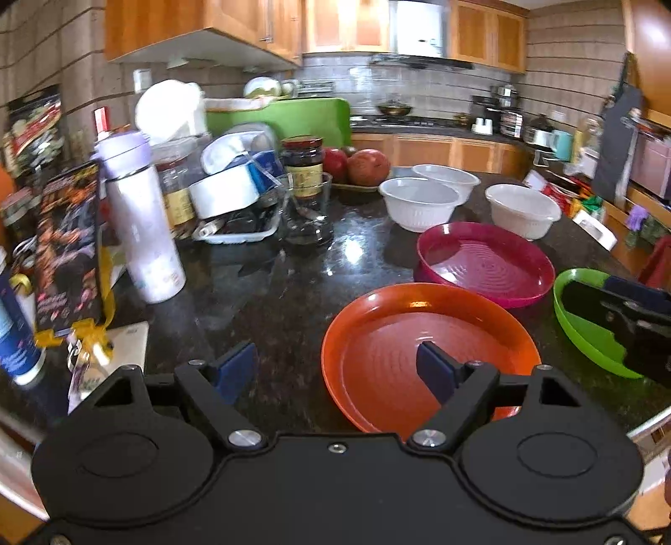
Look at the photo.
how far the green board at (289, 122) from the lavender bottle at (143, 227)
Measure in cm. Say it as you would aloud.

Fifty-one centimetres.

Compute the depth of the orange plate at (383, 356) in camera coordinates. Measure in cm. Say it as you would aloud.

Twenty-six centimetres.

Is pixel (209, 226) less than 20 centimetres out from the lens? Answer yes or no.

No.

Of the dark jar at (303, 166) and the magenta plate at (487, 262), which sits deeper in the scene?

The dark jar.

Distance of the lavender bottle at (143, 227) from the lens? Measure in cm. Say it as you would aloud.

Twenty-eight centimetres.

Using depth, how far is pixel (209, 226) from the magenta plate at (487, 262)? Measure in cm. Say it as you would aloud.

Thirty-eight centimetres.

